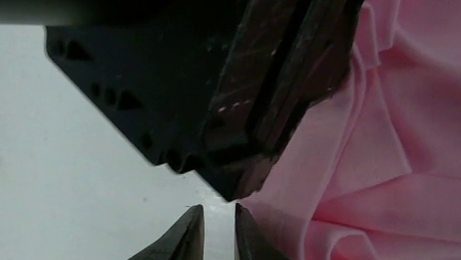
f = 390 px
The distance from the fingertips to the pink cloth at (423,130) is 3.4 inches.
